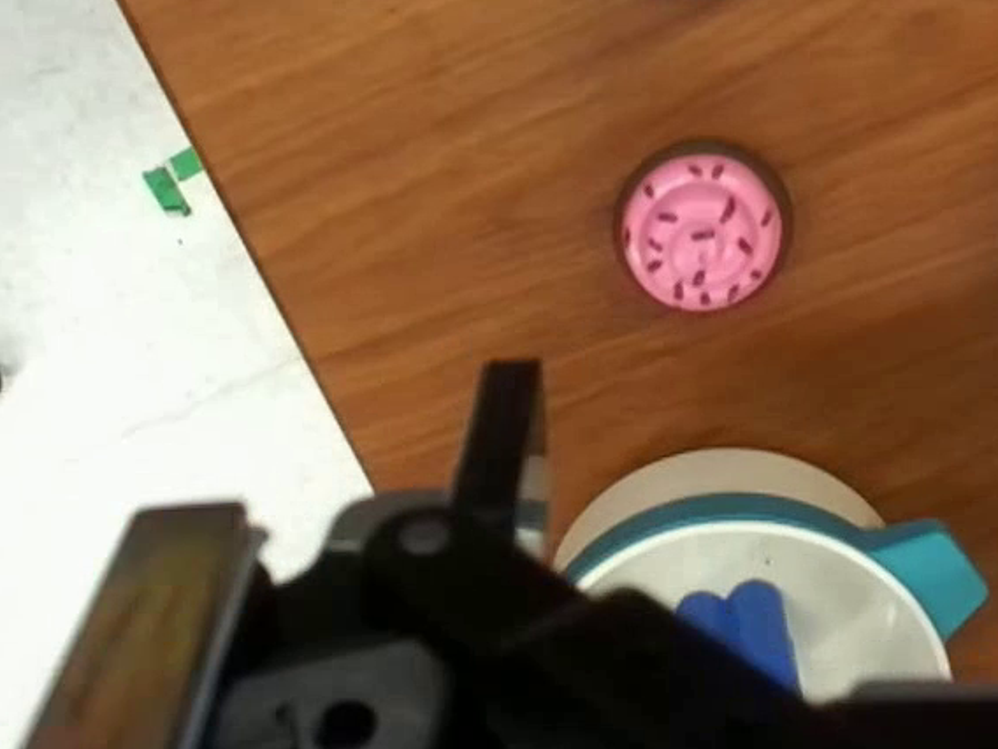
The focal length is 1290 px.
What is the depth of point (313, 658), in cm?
10.7
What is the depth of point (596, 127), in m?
0.383
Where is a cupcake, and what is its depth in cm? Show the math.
Location: (703, 229)
Edge pixels: (684, 152), (721, 310)
Apparent size = √((721 - 684)² + (310 - 152)²) = 162 px
Actual size ≈ 4.5 cm
Distance = focal length × actual size / apparent size = 1290 × 4.5 / 162 = 35.8 cm
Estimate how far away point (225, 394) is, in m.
1.186
